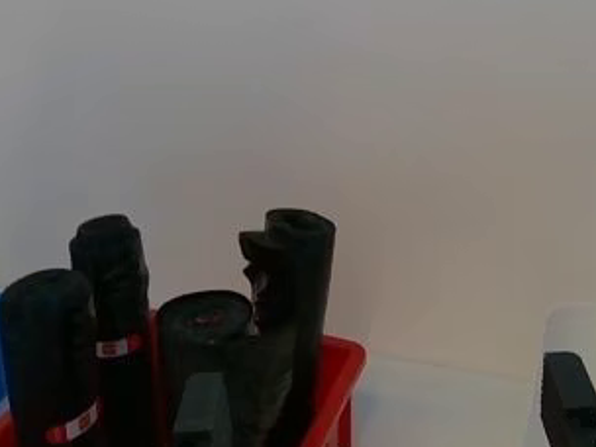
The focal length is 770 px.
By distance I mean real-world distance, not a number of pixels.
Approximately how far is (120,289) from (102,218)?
0.043m

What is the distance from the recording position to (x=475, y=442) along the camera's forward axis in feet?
1.738

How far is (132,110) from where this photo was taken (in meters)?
0.625

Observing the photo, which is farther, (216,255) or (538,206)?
(216,255)

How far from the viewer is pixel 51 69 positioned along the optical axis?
2.092ft

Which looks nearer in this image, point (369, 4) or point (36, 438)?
point (36, 438)

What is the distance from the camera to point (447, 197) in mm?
554

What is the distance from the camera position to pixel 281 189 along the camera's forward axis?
1.979 feet

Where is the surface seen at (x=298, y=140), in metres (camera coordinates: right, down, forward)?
(0.001, -0.063, 0.581)

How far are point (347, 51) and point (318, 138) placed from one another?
0.231 ft

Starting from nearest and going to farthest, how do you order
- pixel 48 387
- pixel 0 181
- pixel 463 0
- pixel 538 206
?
pixel 48 387 → pixel 463 0 → pixel 538 206 → pixel 0 181

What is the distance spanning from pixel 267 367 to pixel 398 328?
0.269m

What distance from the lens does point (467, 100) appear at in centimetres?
52.0

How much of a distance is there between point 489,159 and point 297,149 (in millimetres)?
145

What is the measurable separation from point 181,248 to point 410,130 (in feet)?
0.745

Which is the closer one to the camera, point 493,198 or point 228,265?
point 493,198

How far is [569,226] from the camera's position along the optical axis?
52.7 centimetres

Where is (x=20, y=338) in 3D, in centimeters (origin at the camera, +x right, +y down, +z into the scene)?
(-13.0, 5.3, 38.3)

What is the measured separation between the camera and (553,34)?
18.91 inches

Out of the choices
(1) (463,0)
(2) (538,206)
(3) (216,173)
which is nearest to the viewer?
(1) (463,0)

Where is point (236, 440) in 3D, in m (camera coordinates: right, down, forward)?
(-0.028, 0.101, 0.378)

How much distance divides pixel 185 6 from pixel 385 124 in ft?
0.572

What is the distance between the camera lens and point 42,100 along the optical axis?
0.653 m
